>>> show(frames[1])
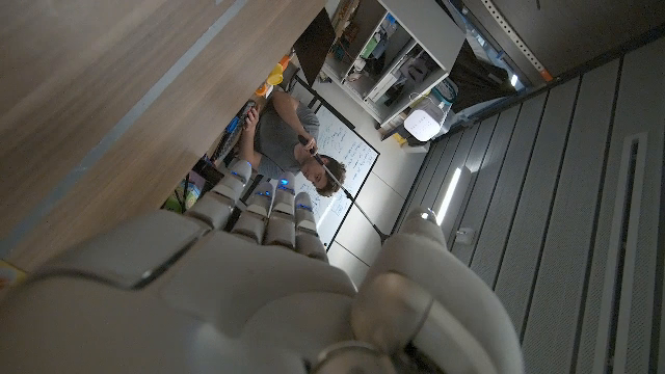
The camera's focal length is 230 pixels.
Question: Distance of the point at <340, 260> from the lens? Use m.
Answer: 2.66

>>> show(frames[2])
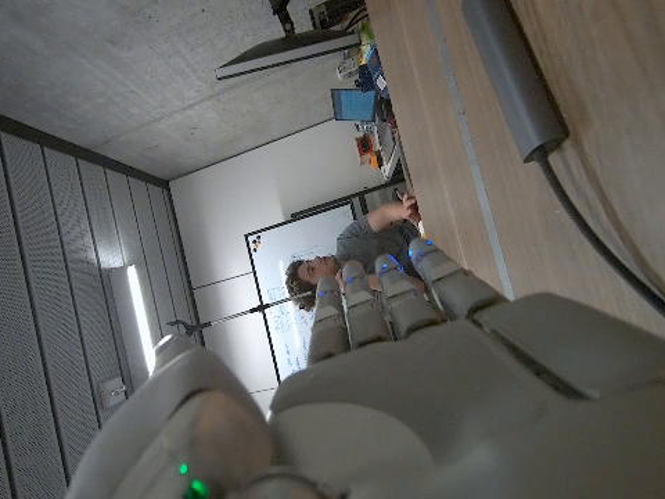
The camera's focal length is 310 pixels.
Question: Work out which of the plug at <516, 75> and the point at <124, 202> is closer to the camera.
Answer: plug at <516, 75>

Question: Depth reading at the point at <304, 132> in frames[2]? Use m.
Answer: 2.45

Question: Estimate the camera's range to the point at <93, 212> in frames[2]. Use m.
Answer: 1.69

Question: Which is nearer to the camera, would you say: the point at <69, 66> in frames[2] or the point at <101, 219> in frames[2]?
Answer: point at <69, 66> in frames[2]

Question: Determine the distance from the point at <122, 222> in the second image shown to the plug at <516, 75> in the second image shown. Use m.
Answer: 2.30

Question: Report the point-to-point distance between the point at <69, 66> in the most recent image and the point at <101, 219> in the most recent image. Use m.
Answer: 0.82

